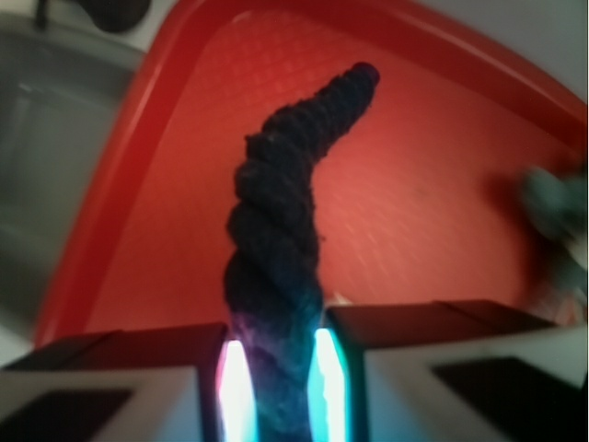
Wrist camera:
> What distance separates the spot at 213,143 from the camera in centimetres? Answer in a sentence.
The distance from the camera to the spot at 213,143 comes out to 14.2cm.
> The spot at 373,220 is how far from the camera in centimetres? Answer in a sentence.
From the viewpoint of this photo, the spot at 373,220 is 14.1cm away.
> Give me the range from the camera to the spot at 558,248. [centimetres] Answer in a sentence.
The spot at 558,248 lies at roughly 12.2cm from the camera.
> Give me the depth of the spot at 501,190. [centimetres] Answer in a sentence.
Looking through the camera, the spot at 501,190 is about 13.9cm away.
